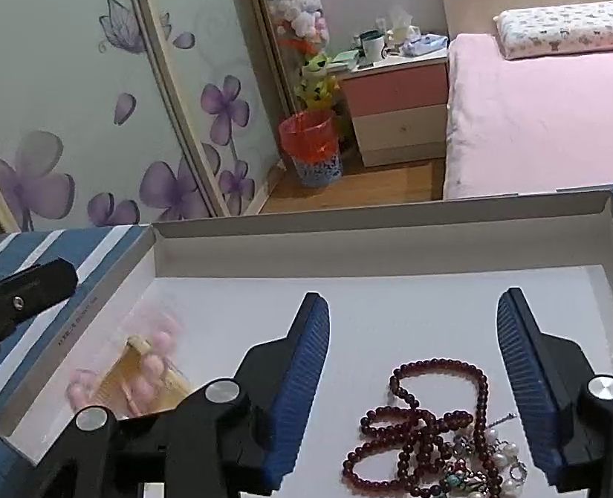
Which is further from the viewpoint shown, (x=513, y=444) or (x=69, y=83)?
(x=69, y=83)

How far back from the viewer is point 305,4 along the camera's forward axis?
1810 mm

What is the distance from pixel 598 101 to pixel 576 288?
108.7cm

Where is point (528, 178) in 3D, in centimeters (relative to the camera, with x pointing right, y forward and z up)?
(44.5, 83.9, 13.7)

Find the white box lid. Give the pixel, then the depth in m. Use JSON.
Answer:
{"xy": [547, 291], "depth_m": 0.216}

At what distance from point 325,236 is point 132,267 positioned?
15.2 centimetres

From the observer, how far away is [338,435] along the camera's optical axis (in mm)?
195

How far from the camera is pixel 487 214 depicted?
0.249 metres

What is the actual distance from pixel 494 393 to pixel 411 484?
2.25 inches

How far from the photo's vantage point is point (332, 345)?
0.794 ft

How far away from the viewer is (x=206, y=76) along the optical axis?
5.534 ft

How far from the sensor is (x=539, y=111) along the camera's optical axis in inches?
41.13

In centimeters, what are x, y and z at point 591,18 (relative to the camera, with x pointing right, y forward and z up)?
(103.0, 130.3, 85.3)

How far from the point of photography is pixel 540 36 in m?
1.324

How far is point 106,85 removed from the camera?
1244 millimetres

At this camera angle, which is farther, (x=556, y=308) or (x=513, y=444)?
(x=556, y=308)

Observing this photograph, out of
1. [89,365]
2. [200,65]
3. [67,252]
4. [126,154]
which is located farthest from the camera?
[200,65]

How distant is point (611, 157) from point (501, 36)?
92.7 centimetres
